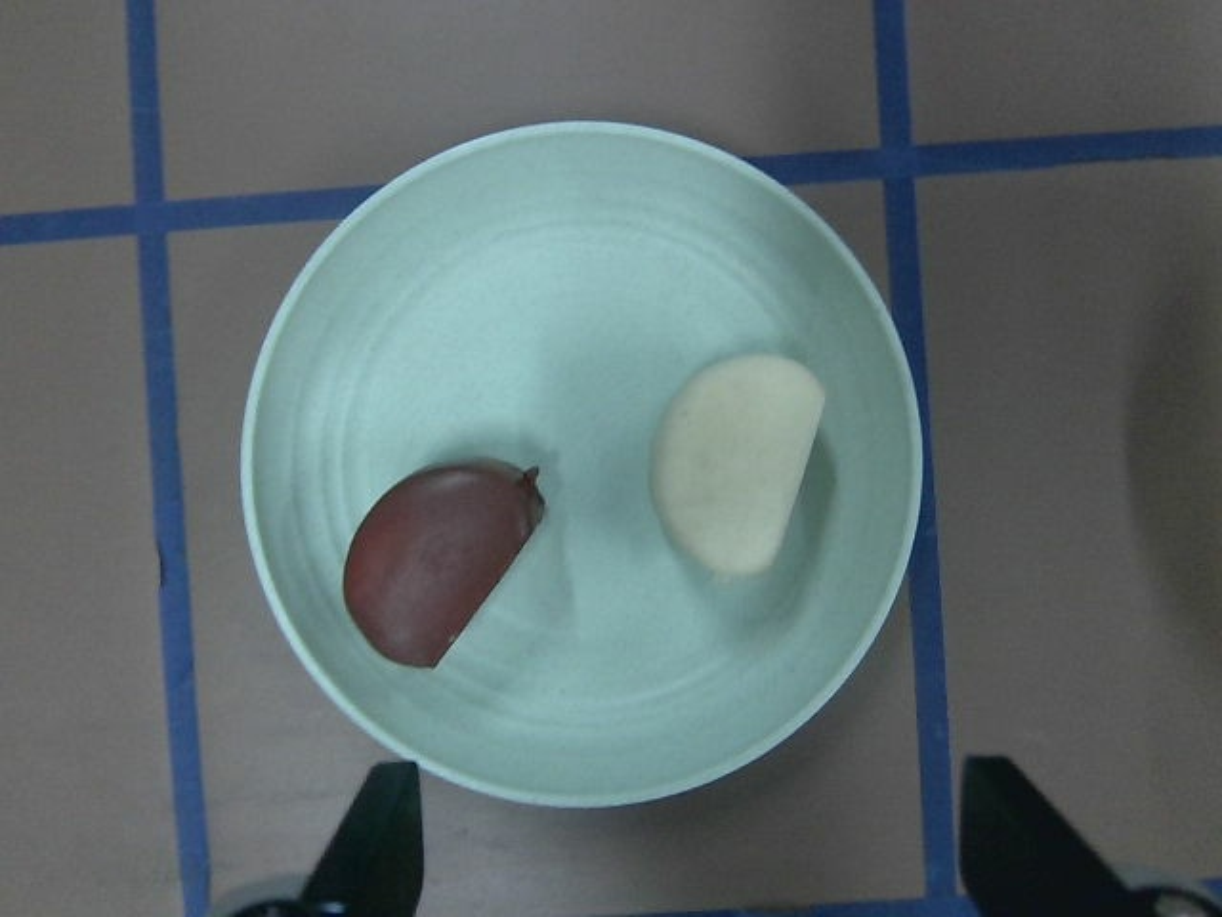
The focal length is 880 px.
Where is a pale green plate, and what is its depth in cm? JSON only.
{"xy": [516, 306], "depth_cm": 27.3}
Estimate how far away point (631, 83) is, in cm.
27.3
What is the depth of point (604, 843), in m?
0.280
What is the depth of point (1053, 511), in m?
0.276
